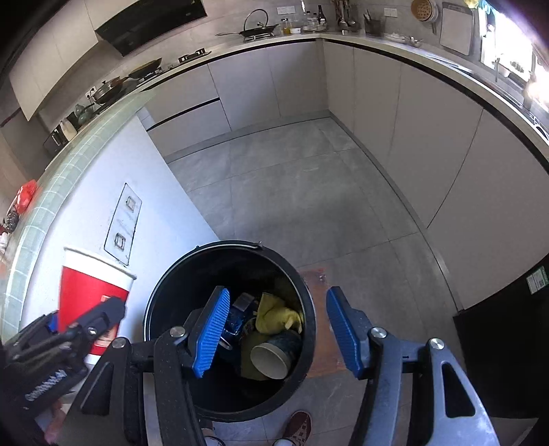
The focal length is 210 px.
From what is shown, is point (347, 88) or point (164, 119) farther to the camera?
point (164, 119)

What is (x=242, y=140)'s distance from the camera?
161.9 centimetres

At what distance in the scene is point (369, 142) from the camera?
3.695 feet

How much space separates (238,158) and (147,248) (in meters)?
1.19

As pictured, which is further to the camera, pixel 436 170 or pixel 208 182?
pixel 208 182

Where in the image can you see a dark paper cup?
[273, 357]

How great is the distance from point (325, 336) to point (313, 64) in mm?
1688

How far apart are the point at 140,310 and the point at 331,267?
77.7 cm

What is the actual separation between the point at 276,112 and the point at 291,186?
2.549ft

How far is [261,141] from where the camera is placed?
1552 millimetres

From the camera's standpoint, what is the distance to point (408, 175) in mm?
851

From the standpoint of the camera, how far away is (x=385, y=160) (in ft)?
3.32

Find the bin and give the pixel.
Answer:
(165,292)

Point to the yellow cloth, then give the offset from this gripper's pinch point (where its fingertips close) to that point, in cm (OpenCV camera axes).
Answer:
[276,314], offset (0.0, 9.3, 20.6)

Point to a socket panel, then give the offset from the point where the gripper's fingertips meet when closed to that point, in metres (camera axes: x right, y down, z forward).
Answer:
(122, 223), offset (-0.346, -0.066, 0.253)

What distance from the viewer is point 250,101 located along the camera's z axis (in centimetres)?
138.1

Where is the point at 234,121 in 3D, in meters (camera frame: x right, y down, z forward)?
(-0.334, -0.940, 1.514)

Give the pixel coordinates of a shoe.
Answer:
(297, 427)

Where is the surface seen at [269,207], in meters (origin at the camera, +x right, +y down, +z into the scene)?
(-0.037, -0.163, 1.172)

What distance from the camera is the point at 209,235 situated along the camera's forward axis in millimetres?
926

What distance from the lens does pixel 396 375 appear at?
4.8cm

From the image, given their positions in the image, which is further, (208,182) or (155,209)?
(208,182)
